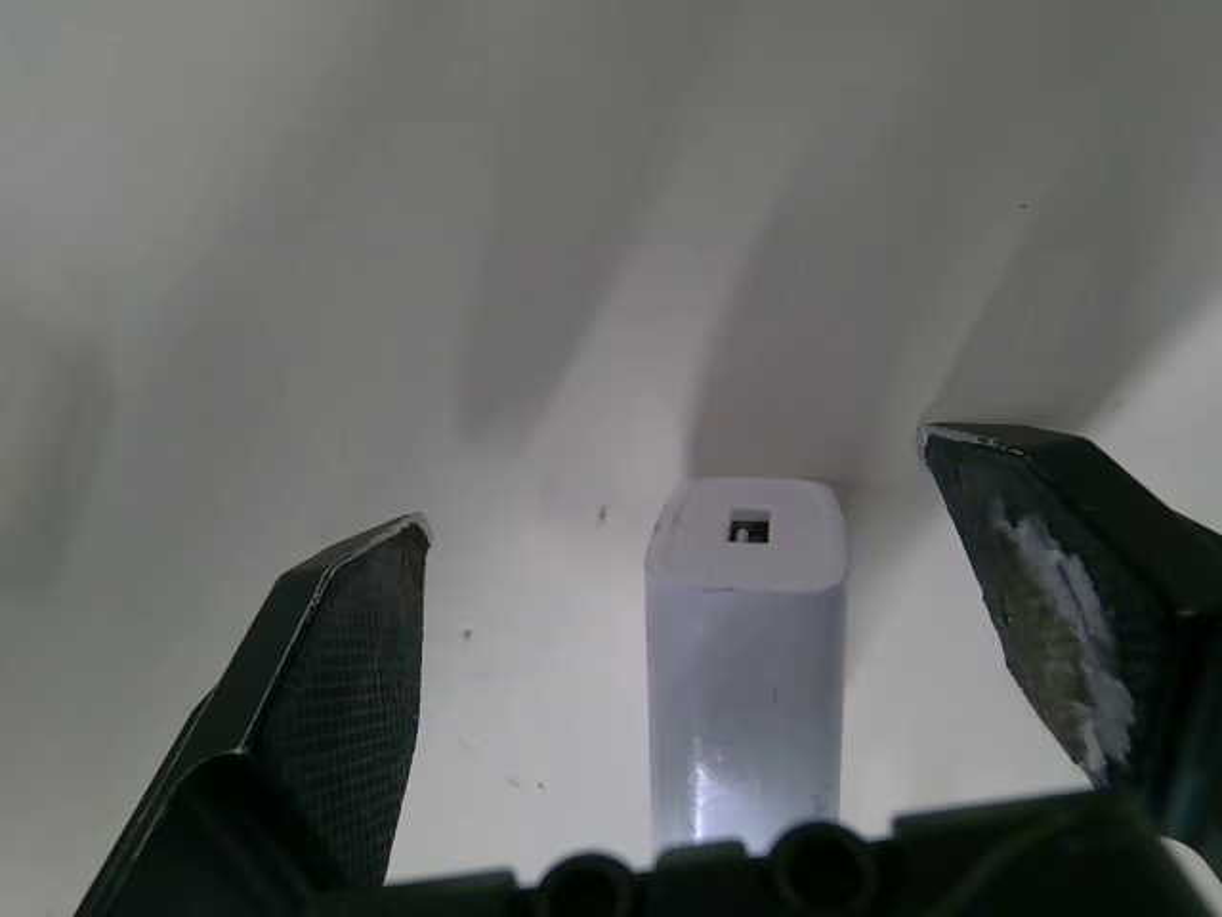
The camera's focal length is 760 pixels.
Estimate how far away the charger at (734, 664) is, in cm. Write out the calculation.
Real size ≈ 2.2 cm
Edge pixels: (648, 664), (842, 664)
Apparent size = 842 - 648 = 194 px
Distance from the camera = focal length * real size / apparent size = 760 * 2.2 / 194 = 8.6 cm
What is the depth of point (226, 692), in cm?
6.5
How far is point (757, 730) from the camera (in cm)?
8.4
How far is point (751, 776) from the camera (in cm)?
8.5
